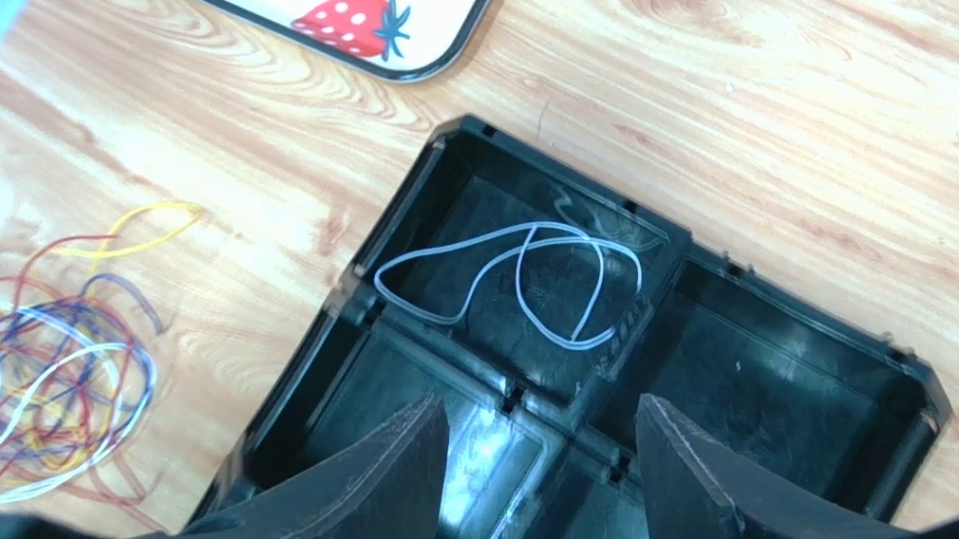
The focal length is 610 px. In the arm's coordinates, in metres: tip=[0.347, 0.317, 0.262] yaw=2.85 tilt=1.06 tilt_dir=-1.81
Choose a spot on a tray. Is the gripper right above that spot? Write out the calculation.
Tray: at (927, 392)
Going straight down, the gripper lands at: (573, 429)
Error right in the picture ≈ 0.177 m
Error up in the picture ≈ 0.016 m
Picture right, in the arm's axes = (cos(yaw), sin(yaw)) = (cos(2.85), sin(2.85)) = (-0.958, 0.287)
Picture up, in the arm's axes = (-sin(yaw), cos(yaw)) = (-0.287, -0.958)
Move = error right × picture right + error up × picture up = 0.177 × (-0.958, 0.287) + 0.016 × (-0.287, -0.958) = (-0.174, 0.035) m
Target = tip + move = (0.347, 0.317) + (-0.174, 0.035) = (0.173, 0.352) m
Length of the move = √((-0.174)² + 0.035²) = 0.177 m
Lined up (within 0.02 m)? 0.177 ≥ 0.02, so no
